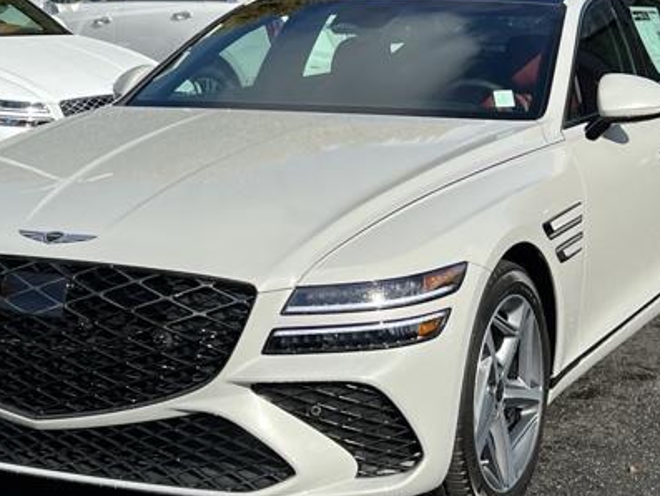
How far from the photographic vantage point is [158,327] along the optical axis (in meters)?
3.45

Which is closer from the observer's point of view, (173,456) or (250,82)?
(173,456)

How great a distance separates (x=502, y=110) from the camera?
4631 mm

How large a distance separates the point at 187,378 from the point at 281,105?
1.64 meters

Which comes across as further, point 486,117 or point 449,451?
point 486,117

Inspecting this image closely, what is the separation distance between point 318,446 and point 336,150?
108 centimetres

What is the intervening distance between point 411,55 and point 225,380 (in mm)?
1928

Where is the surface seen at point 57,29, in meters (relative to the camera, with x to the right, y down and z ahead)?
(-2.05, -1.64, 10.63)

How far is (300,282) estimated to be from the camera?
342 centimetres

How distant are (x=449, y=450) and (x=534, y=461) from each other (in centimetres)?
60

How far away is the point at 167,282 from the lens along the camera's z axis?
3.46m

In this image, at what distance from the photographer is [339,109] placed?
4.77m

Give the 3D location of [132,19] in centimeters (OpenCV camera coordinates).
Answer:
(-188, -217, 1346)

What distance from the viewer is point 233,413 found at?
3404 mm

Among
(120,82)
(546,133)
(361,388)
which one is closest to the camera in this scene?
(361,388)

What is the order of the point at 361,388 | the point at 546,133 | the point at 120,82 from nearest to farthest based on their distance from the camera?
the point at 361,388, the point at 546,133, the point at 120,82

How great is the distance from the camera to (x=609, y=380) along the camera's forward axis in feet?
17.8

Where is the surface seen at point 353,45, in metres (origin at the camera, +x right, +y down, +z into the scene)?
(0.08, -0.72, 5.10)

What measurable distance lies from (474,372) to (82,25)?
35.5 feet

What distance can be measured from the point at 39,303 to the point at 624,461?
6.47 ft

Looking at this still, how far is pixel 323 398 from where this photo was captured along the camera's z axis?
3.45 meters

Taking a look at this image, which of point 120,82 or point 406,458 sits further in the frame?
point 120,82

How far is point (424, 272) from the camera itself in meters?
3.53
